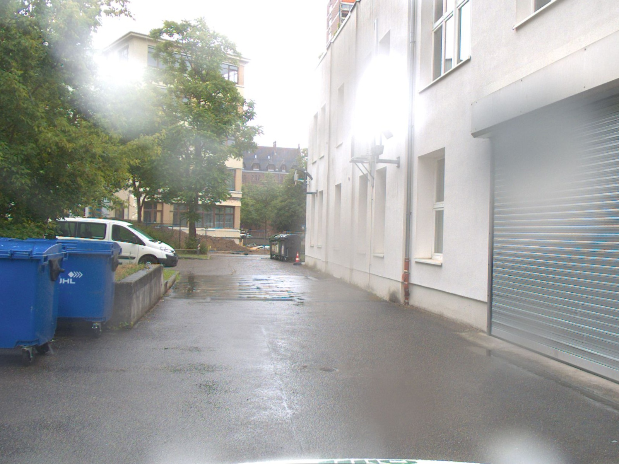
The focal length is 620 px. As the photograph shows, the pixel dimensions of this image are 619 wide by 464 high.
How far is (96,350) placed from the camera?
8.26 m

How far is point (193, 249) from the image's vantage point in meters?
41.3

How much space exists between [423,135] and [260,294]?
6142mm

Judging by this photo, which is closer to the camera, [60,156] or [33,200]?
[60,156]

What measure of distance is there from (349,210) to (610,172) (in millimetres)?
13319

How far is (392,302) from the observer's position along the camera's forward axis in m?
15.4

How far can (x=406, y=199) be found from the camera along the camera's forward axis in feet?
48.8

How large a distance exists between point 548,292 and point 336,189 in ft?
50.0

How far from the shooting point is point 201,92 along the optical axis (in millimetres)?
39610

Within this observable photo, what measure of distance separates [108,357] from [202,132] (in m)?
31.4

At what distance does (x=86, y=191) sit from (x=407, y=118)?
339 inches

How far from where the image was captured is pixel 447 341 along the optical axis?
9.74 meters

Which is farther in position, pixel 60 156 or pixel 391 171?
pixel 391 171

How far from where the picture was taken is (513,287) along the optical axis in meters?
9.70

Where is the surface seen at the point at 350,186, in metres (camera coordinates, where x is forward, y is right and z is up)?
(20.57, 1.34, 1.43)

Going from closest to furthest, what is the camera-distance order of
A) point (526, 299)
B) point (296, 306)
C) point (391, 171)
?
point (526, 299)
point (296, 306)
point (391, 171)

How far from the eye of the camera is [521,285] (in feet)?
30.9

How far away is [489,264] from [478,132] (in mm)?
2133

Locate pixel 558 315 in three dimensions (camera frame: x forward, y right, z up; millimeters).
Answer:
(8460, 3416, -1093)

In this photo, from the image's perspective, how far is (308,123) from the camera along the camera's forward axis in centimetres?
3063

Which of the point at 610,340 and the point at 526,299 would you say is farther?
the point at 526,299

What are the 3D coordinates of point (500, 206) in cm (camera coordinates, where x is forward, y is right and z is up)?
(1018, 315, 40)

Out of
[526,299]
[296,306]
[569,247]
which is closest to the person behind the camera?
[569,247]
